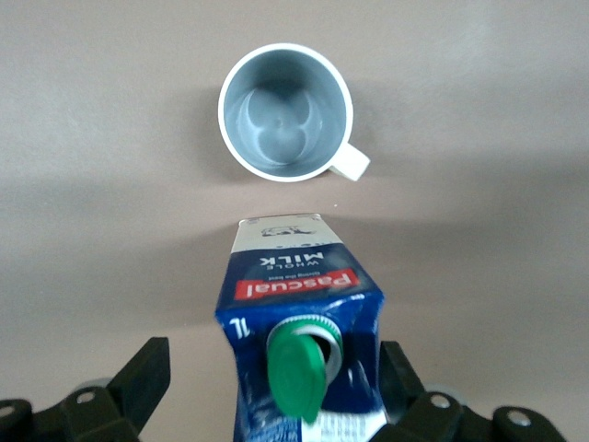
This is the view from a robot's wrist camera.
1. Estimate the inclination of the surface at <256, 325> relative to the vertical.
87°
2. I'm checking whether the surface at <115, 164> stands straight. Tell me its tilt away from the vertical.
90°
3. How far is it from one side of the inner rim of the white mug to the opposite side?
7.7 centimeters
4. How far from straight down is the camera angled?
13°
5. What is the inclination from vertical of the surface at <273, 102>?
86°
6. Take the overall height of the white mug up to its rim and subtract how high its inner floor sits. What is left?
9.4 centimeters
